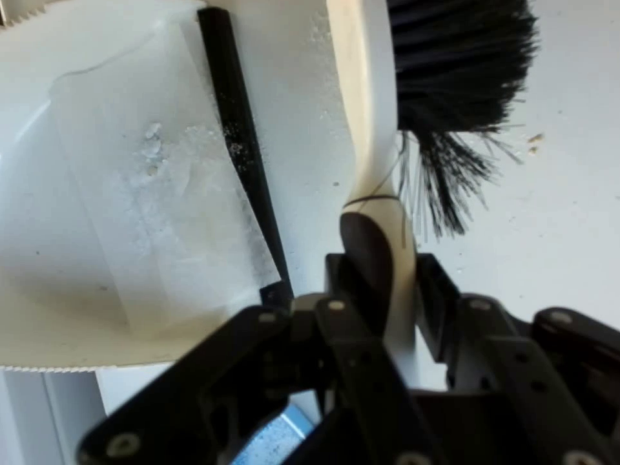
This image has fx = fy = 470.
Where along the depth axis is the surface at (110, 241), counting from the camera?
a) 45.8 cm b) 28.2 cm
b
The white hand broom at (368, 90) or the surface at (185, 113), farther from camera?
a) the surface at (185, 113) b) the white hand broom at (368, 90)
a
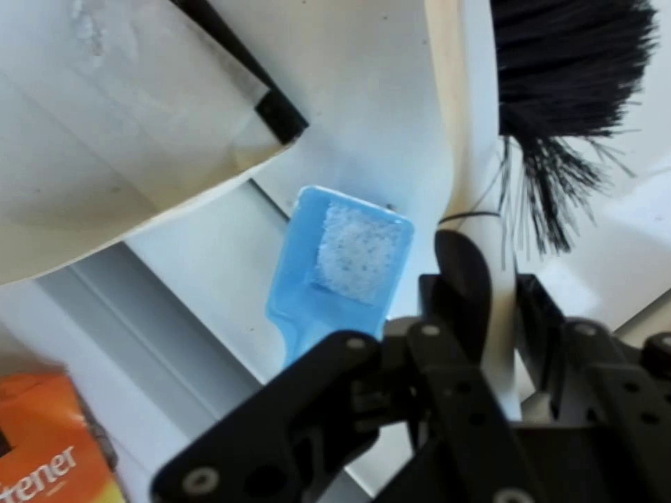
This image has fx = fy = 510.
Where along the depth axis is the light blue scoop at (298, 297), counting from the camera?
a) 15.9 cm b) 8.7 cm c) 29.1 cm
c
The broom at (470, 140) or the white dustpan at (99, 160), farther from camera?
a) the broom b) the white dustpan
b
